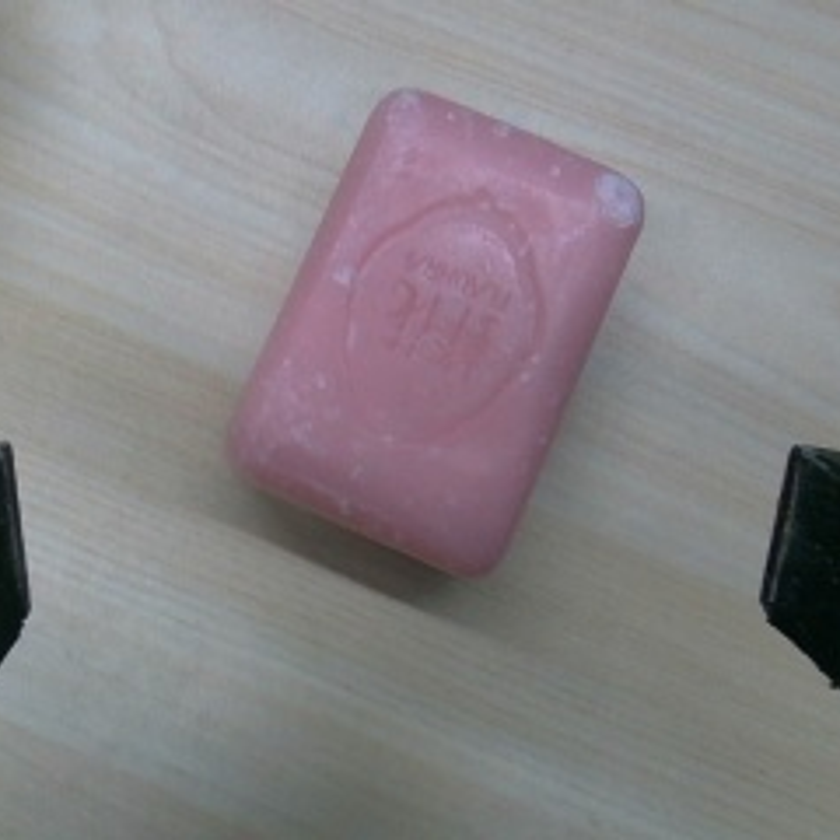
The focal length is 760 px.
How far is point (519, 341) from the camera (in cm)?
12.8
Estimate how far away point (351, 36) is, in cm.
16.3
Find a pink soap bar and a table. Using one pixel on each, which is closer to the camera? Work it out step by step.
Pink soap bar: at (435, 327), depth ≈ 12.9 cm
Table: at (810, 176), depth ≈ 15.9 cm
Comparison: 12.9 < 15.9
Closer to the camera: pink soap bar
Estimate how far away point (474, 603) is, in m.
0.15
